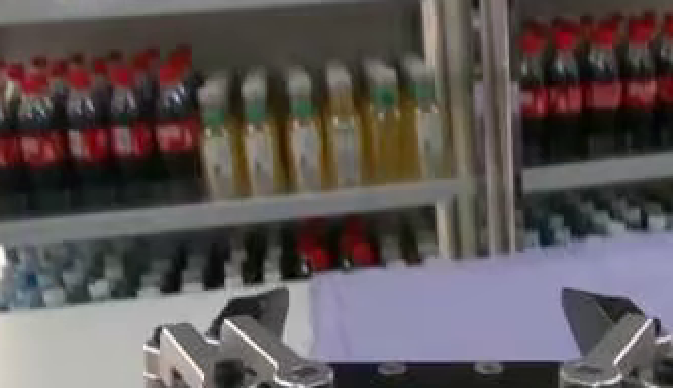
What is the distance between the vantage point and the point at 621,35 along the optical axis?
1222 millimetres

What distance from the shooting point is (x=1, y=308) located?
4.097 feet

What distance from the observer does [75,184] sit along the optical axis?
1154 millimetres

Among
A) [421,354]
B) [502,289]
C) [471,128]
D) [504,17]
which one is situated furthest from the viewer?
[471,128]

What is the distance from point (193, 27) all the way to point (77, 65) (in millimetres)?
254

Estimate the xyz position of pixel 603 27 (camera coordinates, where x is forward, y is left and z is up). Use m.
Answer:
(1.263, -0.529, 0.329)

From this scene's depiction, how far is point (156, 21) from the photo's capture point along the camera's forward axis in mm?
1406

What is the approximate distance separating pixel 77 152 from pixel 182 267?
0.314 metres

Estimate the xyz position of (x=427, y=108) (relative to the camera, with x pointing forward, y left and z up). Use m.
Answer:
(1.149, -0.160, 0.150)

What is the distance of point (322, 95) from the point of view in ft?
3.865

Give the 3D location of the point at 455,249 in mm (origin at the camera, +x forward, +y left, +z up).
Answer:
(1327, -239, -108)

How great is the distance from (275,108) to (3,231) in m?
0.487

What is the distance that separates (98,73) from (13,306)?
43.8 cm

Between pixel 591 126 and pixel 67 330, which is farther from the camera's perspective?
pixel 591 126

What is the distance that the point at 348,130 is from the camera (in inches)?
45.01

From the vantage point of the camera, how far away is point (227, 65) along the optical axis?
1.432 meters

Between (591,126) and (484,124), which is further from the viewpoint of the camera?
(591,126)

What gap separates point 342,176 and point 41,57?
0.637 meters

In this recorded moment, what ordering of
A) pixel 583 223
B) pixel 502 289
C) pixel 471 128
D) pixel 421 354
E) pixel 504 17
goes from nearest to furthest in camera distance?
pixel 421 354 → pixel 502 289 → pixel 504 17 → pixel 471 128 → pixel 583 223

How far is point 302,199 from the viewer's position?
1.149 m

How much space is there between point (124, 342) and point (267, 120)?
0.641m

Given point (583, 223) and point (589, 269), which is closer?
point (589, 269)

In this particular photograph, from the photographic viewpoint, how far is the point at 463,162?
114.0 centimetres
